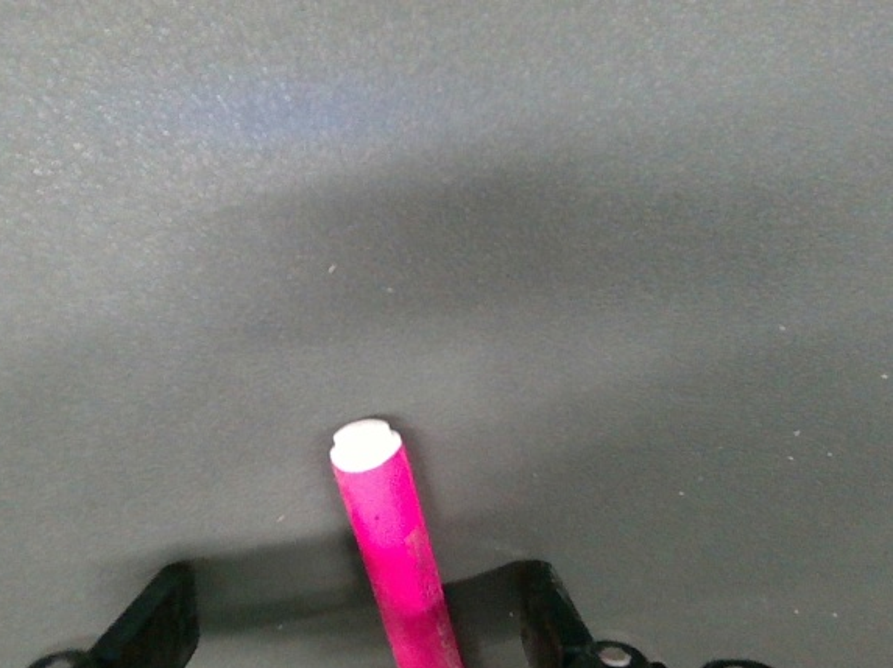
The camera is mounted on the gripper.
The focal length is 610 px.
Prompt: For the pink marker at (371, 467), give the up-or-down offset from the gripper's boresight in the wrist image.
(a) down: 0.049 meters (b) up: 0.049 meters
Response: b

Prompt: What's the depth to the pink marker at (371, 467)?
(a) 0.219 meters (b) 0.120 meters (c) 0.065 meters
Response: b

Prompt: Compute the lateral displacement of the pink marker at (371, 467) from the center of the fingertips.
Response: right: 0.005 meters

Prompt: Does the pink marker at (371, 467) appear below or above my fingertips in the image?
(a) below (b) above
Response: b

